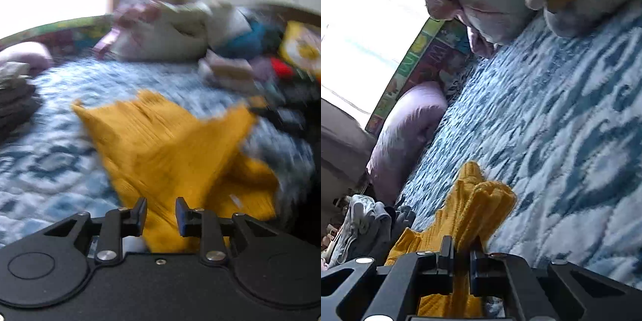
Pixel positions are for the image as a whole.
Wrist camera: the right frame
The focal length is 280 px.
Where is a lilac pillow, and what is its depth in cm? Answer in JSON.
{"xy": [408, 135], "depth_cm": 139.4}
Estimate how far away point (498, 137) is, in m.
0.432
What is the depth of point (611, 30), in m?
0.254
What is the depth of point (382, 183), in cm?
156.1
